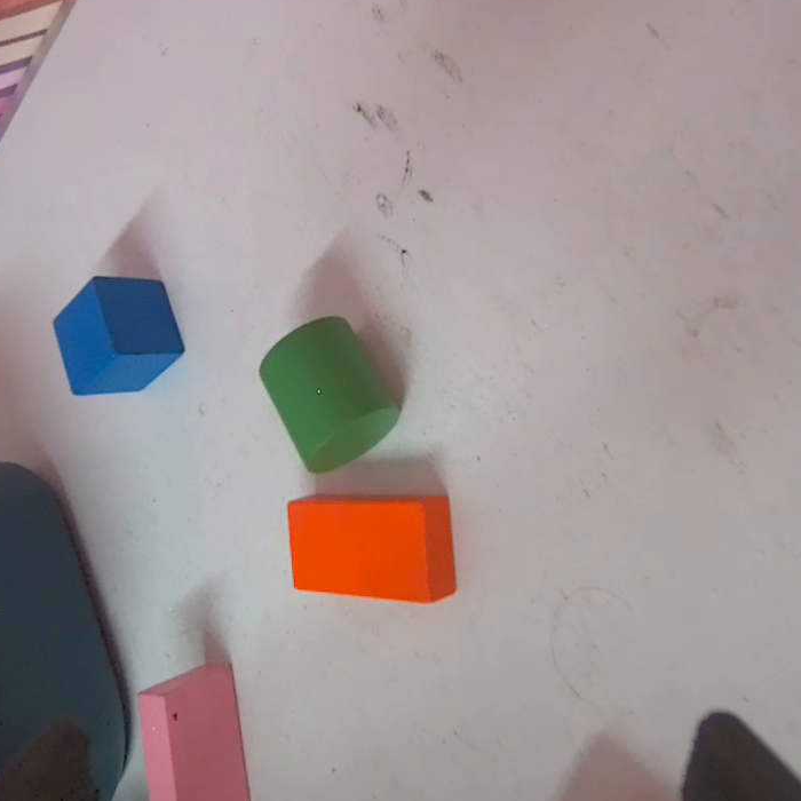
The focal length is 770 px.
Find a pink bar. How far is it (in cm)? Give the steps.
Position in the image: (185, 711)
Opposite edges: (149, 794), (247, 781)
Size in the image = sqrt((247 - 149)**2 + (794 - 781)**2) = 99 px
True size ~ 3.1 cm
Distance from the camera = focal length * true size / size in the image = 770 * 3.1 / 99 = 24.1 cm
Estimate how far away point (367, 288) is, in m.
0.234
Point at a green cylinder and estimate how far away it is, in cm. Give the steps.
Position in the image: (338, 411)
Opposite edges: (281, 418), (374, 366)
Size in the image = sqrt((374 - 281)**2 + (418 - 366)**2) = 107 px
True size ~ 2.9 cm
Distance from the camera = focal length * true size / size in the image = 770 * 2.9 / 107 = 20.9 cm
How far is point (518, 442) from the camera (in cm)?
20.3
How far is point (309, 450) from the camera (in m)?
0.214
